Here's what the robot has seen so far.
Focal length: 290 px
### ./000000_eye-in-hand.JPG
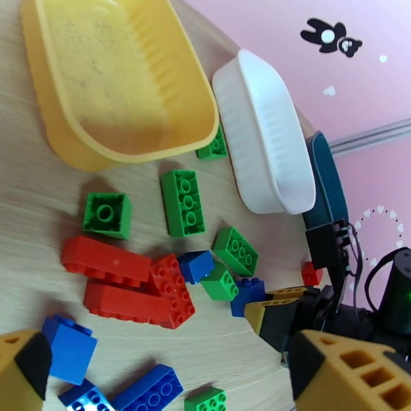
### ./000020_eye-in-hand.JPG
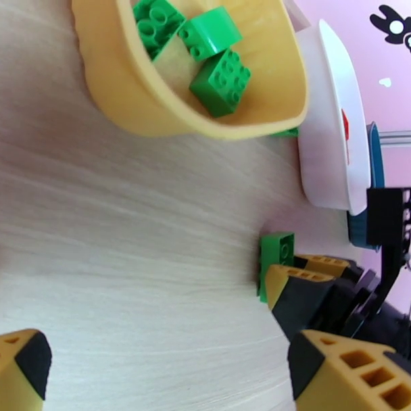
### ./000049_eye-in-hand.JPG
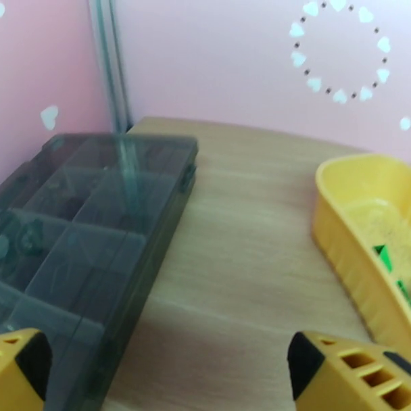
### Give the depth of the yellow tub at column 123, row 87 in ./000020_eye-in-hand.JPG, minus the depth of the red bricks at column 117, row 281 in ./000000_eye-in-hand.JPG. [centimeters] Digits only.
-9.3

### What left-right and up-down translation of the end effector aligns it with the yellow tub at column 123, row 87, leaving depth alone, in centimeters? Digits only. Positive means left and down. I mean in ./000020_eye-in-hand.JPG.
[2.0, -8.0]

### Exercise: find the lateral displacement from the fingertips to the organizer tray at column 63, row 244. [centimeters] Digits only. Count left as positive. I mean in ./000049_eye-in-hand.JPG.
8.0

